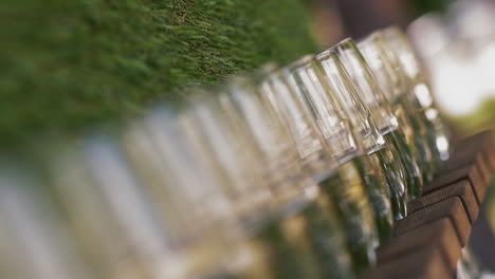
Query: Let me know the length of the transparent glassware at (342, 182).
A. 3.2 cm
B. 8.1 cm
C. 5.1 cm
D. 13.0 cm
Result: D
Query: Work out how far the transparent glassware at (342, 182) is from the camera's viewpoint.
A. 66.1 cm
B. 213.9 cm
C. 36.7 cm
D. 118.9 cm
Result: A
